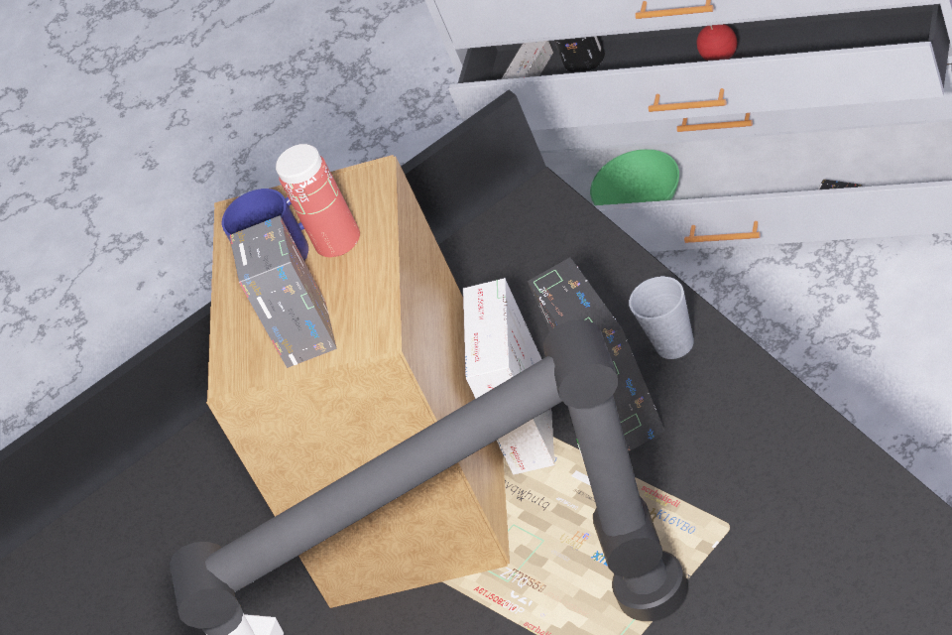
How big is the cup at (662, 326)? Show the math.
Actual span ≈ 11.2 cm
Edge pixels: (652, 278), (669, 358)
Span in pixels = √((669 − 652)² + (358 − 278)²) = 82 px
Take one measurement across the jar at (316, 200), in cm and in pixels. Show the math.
Actual span ≈ 5.9 cm
Edge pixels: (296, 211), (338, 190)
Span in pixels = √((338 − 296)² + (211 − 190)²) = 47 px
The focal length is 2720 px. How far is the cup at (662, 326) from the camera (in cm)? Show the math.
Depth = focal length × actual span / span in pixels = 2720 × 11.2 / 82 = 371.5 cm
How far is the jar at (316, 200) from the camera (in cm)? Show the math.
Depth = focal length × actual span / span in pixels = 2720 × 5.9 / 47 = 341.4 cm
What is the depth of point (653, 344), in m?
3.712
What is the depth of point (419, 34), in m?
5.364
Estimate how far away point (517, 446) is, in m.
3.625
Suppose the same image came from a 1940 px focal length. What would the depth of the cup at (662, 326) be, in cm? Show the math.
Depth = focal length × actual span / span in pixels = 1940 × 11.2 / 82 = 265.0 cm
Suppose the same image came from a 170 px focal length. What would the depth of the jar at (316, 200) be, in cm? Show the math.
Depth = focal length × actual span / span in pixels = 170 × 5.9 / 47 = 21.3 cm
